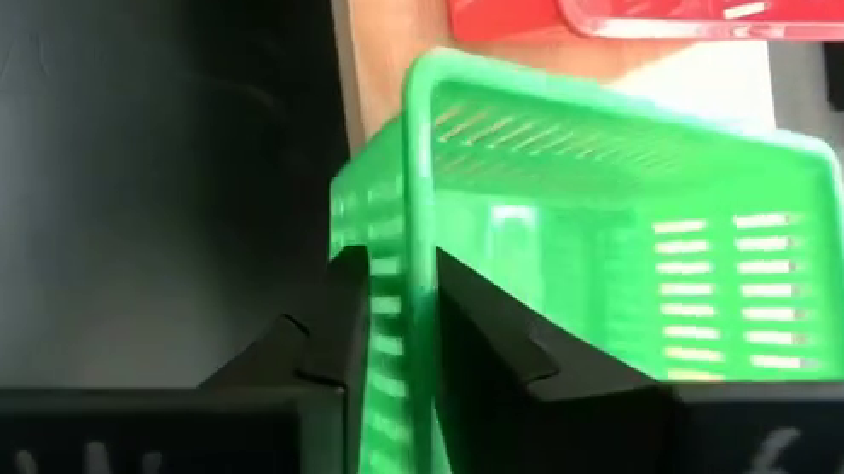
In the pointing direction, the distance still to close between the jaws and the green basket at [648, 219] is 8 cm.
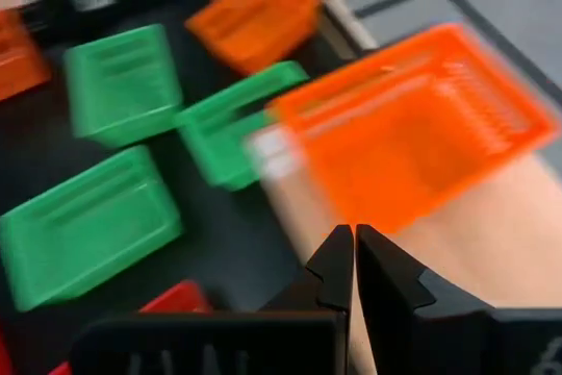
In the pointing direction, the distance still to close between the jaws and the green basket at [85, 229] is 26 cm.
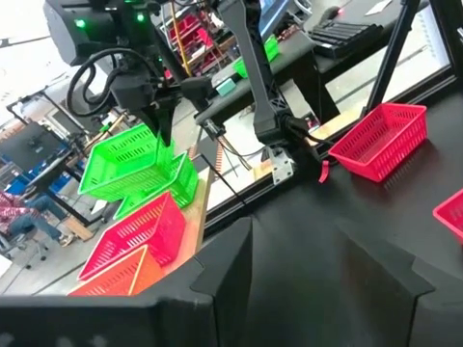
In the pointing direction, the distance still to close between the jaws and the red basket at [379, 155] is 39 cm.
